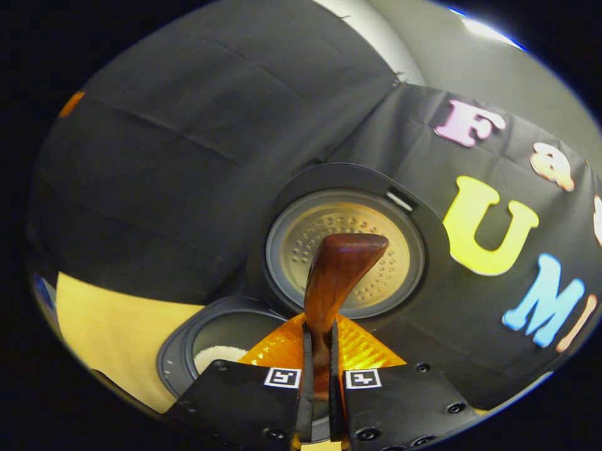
the camera and the spot at pixel (243,220) more than 400 millimetres apart? Answer in JSON. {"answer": true}
How do the spot at pixel (231,276) and the spot at pixel (185,151) compare, which is closer to the camera? Answer in JSON. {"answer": "spot at pixel (185,151)"}
I'd like the distance from the camera to the spot at pixel (273,337). I need it in mm. Answer in JSON. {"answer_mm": 100}
Range to the spot at pixel (419,351) (mm)? Answer in JSON. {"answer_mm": 464}
Find the real distance, not the image one, between the spot at pixel (273,337) and the spot at pixel (231,276). I need it in mm. Answer in JSON. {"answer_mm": 939}
